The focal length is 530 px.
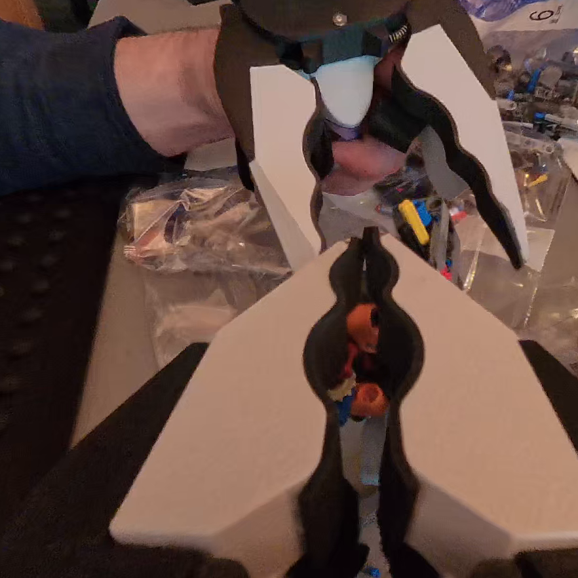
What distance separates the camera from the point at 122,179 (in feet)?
1.28

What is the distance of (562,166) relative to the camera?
363 millimetres

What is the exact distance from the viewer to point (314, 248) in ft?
0.61

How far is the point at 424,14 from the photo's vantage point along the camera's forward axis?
0.688 ft

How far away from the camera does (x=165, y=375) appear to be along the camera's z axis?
9.1 centimetres

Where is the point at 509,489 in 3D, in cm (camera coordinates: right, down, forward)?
(2.9, 2.6, 6.5)

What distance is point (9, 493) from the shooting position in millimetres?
236

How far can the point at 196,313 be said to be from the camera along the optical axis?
1.027 feet

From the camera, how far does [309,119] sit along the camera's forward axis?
20.2 centimetres

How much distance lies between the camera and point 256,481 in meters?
0.07
